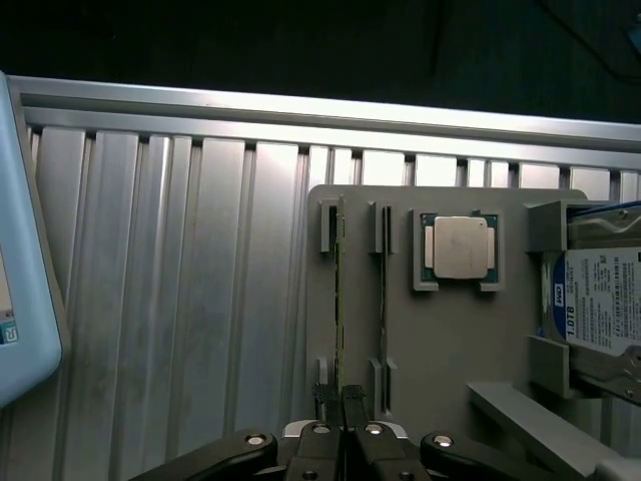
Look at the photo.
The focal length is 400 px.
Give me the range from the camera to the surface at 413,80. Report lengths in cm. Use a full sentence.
The distance between the lens and the surface at 413,80 is 119 centimetres.
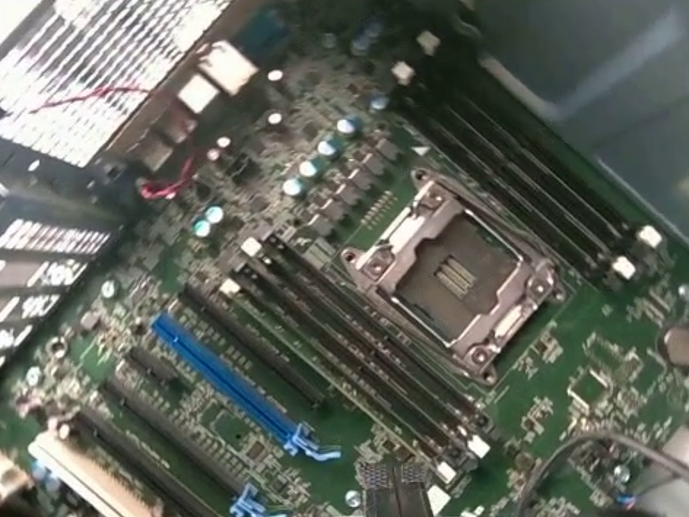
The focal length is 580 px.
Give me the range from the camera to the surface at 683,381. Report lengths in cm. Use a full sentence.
The distance between the lens and the surface at 683,381 is 30 centimetres.
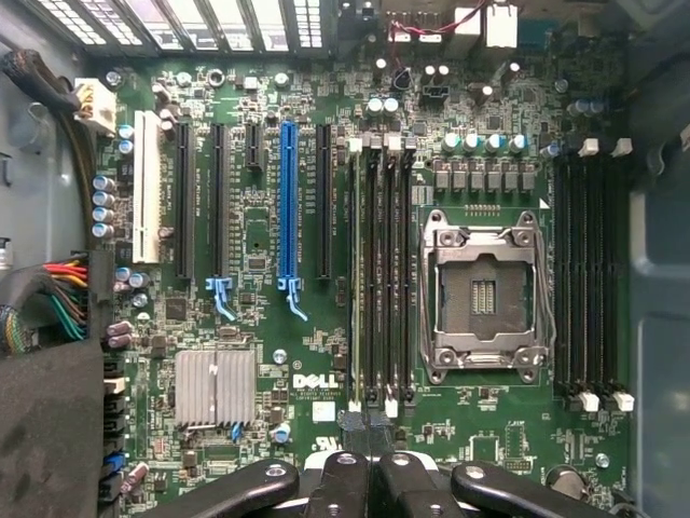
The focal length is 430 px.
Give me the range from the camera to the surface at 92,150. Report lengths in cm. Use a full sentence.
The distance between the lens and the surface at 92,150 is 25 centimetres.
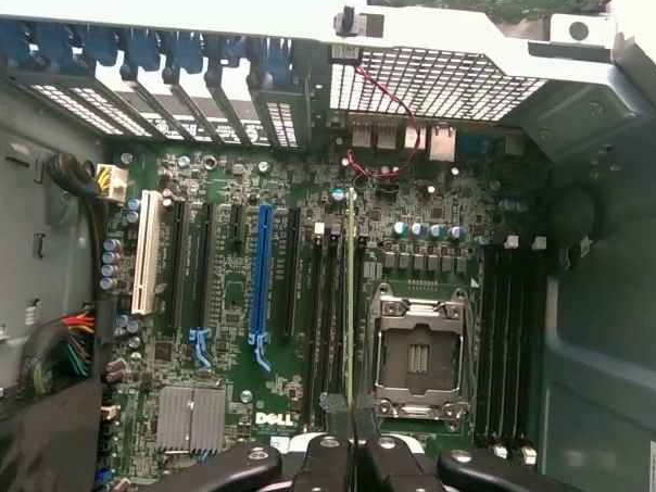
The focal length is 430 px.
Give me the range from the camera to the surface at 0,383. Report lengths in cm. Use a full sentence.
The distance between the lens and the surface at 0,383 is 22 centimetres.
